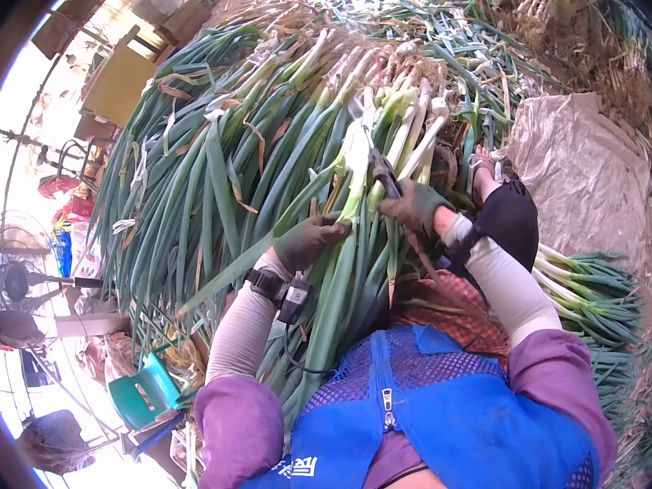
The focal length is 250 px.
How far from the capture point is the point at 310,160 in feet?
1.778

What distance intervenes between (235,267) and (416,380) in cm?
37.4

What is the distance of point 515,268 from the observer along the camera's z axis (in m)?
0.292

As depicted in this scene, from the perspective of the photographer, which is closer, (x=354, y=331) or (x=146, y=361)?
(x=354, y=331)

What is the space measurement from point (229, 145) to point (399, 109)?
0.402 metres

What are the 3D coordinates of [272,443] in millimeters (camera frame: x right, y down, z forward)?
(-60, 203, 193)

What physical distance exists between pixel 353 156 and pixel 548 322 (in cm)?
46.7

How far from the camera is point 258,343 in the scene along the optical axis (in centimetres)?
34.2

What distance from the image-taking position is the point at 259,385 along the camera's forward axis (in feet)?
0.945

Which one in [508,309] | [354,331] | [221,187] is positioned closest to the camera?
[508,309]

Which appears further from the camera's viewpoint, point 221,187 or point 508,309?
point 221,187

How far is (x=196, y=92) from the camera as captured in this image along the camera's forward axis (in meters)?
0.513

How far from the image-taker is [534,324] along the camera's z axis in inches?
9.54

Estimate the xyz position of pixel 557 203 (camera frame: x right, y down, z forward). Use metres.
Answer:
(0.905, -0.172, 0.664)

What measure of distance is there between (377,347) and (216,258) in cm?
38.5

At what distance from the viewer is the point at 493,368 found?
22.3 centimetres

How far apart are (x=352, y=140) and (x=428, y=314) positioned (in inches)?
16.00

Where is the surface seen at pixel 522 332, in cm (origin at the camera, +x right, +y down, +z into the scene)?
(27.3, 12.4, 25.6)

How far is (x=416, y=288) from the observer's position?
50.6cm

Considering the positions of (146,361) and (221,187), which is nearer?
(221,187)

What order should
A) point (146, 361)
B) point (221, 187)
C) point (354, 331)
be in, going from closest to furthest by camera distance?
point (354, 331)
point (221, 187)
point (146, 361)

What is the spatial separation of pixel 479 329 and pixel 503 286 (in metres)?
0.133

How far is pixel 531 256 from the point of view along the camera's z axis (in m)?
0.372
